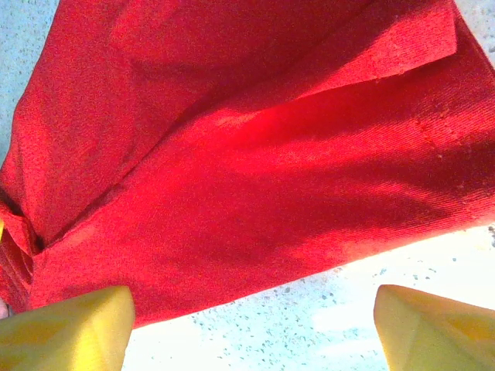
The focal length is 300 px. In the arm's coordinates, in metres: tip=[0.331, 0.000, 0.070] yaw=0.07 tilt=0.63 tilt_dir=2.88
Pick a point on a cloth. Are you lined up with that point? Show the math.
Cloth: pixel (212, 154)
Spot straight below the gripper: (322, 236)
Error right in the image ≈ -0.062 m
Error up in the image ≈ 0.033 m
Image right, in the arm's axes = (cos(yaw), sin(yaw)) = (cos(0.07), sin(0.07)) = (0.998, 0.070)
Image up, in the arm's axes = (-sin(yaw), cos(yaw)) = (-0.070, 0.998)
Move = error right × image right + error up × image up = -0.062 × (0.998, 0.070) + 0.033 × (-0.070, 0.998) = (-0.064, 0.029) m
New position = tip + move = (0.331, 0.000) + (-0.064, 0.029) = (0.267, 0.029) m
Length of the move = √((-0.064)² + 0.029²) = 0.070 m
Lined up (within 0.02 m)? 0.070 ≥ 0.02, so no
